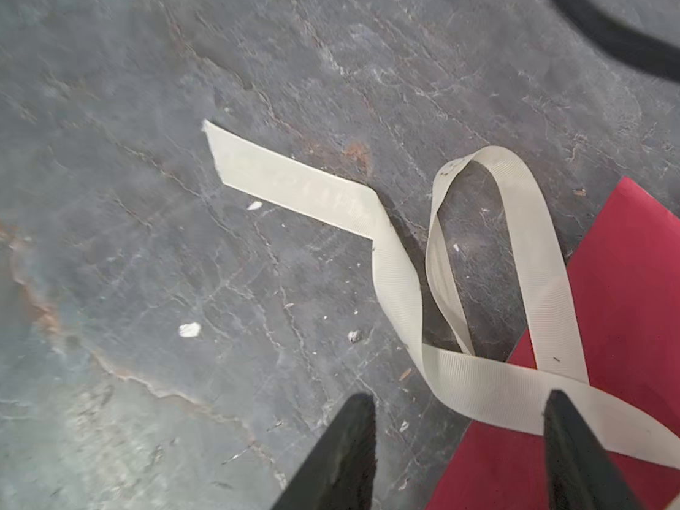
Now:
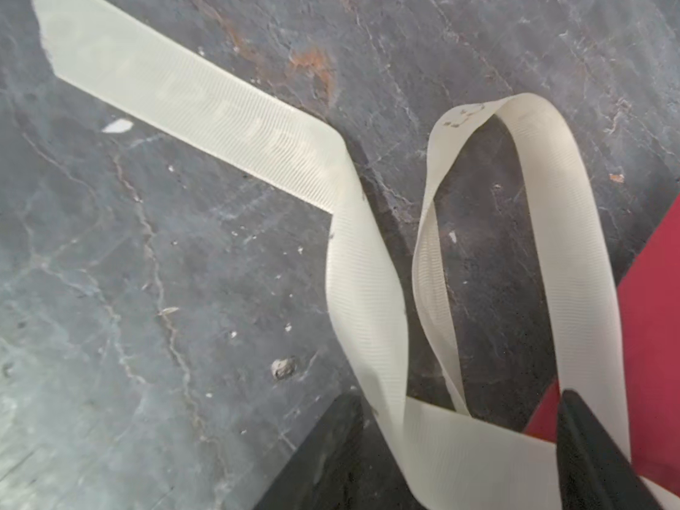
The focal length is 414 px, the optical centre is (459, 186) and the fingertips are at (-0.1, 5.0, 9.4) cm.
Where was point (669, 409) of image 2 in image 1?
[613, 345]
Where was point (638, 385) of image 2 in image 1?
[588, 330]
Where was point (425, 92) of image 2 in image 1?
[428, 155]
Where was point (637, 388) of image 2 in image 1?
[587, 331]
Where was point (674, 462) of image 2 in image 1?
[623, 383]
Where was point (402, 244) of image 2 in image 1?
[422, 255]
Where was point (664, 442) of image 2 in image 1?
[611, 366]
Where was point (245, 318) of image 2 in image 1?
[330, 307]
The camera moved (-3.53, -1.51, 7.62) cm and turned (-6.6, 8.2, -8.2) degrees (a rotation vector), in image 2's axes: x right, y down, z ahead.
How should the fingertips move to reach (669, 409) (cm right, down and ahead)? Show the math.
Match in image 1: (613, 345)
Lens distortion: small
Corrected for the turn = (613, 345) rotated by (6.6, -8.2, 8.2) degrees = (525, 302)
Parallax in x = 525 - 669 = -144 px
Pixels from centre = 525 - 459 = 66 px
Depth = (focal length · move right - pixels from centre · move ahead) / parallax = (414 · (-3.53) - 66 · 7.62) / (-144) = (-1461.42 - 502.92) / (-144) = -1964.34 / (-144) = 13.6 cm
Right of the camera ≈ 6.9 cm
Down from the camera ≈ 6.9 cm
From the fingertips = (right, down, depth) - fingertips = (6.9, 6.9, 13.6) - (-0.1, 5.0, 9.4) = (7.0, 1.9, 4.2) cm
Between the fingers? no
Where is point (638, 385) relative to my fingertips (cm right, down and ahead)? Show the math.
Match in image 1: (588, 330)
Lens distortion: small
Corrected for the turn = (588, 330) rotated by (6.6, -8.2, 8.2) degrees = (505, 287)
Parallax in x = 505 - 638 = -133 px
Pixels from centre = 505 - 459 = 46 px
Depth = (focal length · move right - pixels from centre · move ahead) / parallax = (414 · (-3.53) - 46 · 7.62) / (-133) = (-1461.42 - 350.52) / (-133) = -1811.94 / (-133) = 13.6 cm
Right of the camera ≈ 5.9 cm
Down from the camera ≈ 6.2 cm
From the fingertips = (right, down, depth) - fingertips = (5.9, 6.2, 13.6) - (-0.1, 5.0, 9.4) = (6.0, 1.2, 4.2) cm
Between the fingers? no
